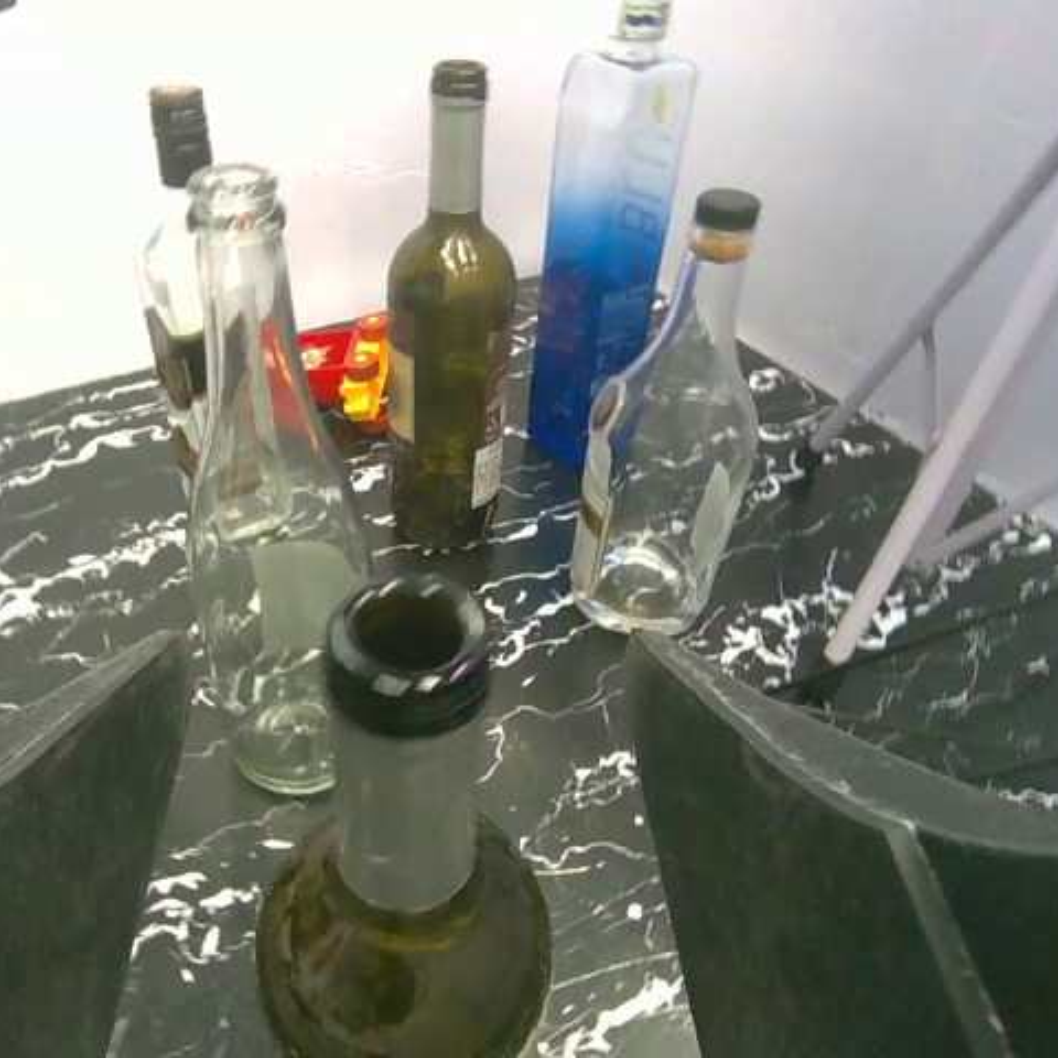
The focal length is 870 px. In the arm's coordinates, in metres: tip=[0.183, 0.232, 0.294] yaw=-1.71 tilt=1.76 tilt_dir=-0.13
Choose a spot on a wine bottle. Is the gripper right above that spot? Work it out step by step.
Wine bottle: pixel (450, 270)
Going straight down, the gripper lands at: (407, 652)
Gap right in the image ~ 0.019 m
Gap up in the image ~ 0.350 m
Image right, in the arm's axes = (cos(yaw), sin(yaw)) = (cos(-1.71), sin(-1.71)) = (-0.139, -0.990)
Image up, in the arm's axes = (-sin(yaw), cos(yaw)) = (0.990, -0.139)
Move = gap right * image right + gap up * image up = 0.019 * (-0.139, -0.990) + 0.350 * (0.990, -0.139) = (0.344, -0.067) m
New position = tip + move = (0.183, 0.232) + (0.344, -0.067) = (0.527, 0.165) m
Length of the move = sqrt(0.344**2 + (-0.067)**2) = 0.350 m
Lined up (within 0.02 m)? 0.350 >= 0.02, so no
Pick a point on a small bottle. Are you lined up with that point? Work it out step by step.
Small bottle: pixel (671, 452)
Going straight down, the gripper lands at: (407, 652)
Gap right in the image ~ 0.132 m
Gap up in the image ~ 0.269 m
Image right, in the arm's axes = (cos(yaw), sin(yaw)) = (cos(-1.71), sin(-1.71)) = (-0.139, -0.990)
Image up, in the arm's axes = (-sin(yaw), cos(yaw)) = (0.990, -0.139)
Move = gap right * image right + gap up * image up = 0.132 * (-0.139, -0.990) + 0.269 * (0.990, -0.139) = (0.248, -0.168) m
New position = tip + move = (0.183, 0.232) + (0.248, -0.168) = (0.431, 0.064) m
Length of the move = sqrt(0.248**2 + (-0.168)**2) = 0.300 m
Lined up (within 0.02 m)? 0.300 >= 0.02, so no
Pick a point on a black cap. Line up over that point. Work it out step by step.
Black cap: pixel (726, 208)
Going straight down, the gripper lands at: (407, 652)
Gap right in the image ~ 0.140 m
Gap up in the image ~ 0.291 m
Image right, in the arm's axes = (cos(yaw), sin(yaw)) = (cos(-1.71), sin(-1.71)) = (-0.139, -0.990)
Image up, in the arm's axes = (-sin(yaw), cos(yaw)) = (0.990, -0.139)
Move = gap right * image right + gap up * image up = 0.140 * (-0.139, -0.990) + 0.291 * (0.990, -0.139) = (0.269, -0.179) m
New position = tip + move = (0.183, 0.232) + (0.269, -0.179) = (0.452, 0.053) m
Length of the move = sqrt(0.269**2 + (-0.179)**2) = 0.323 m
Lined up to begin with (within 0.02 m)? 0.323 >= 0.02, so no
